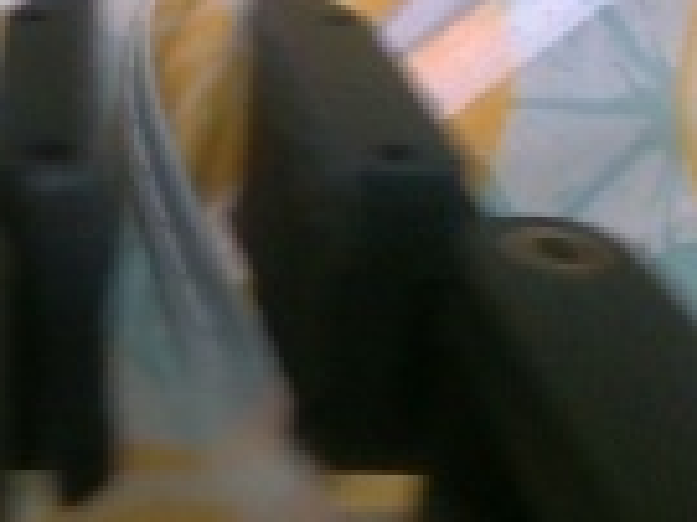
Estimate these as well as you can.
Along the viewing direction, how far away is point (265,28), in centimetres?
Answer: It's 9.2cm away.
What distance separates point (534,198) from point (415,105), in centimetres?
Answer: Best guess: 3.2cm.
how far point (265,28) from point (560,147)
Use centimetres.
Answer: Somewhere around 3.3cm.
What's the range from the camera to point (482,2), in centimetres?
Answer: That's 10.9cm.
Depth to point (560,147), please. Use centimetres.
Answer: 11.1cm.
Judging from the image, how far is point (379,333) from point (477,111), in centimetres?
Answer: About 3.9cm.
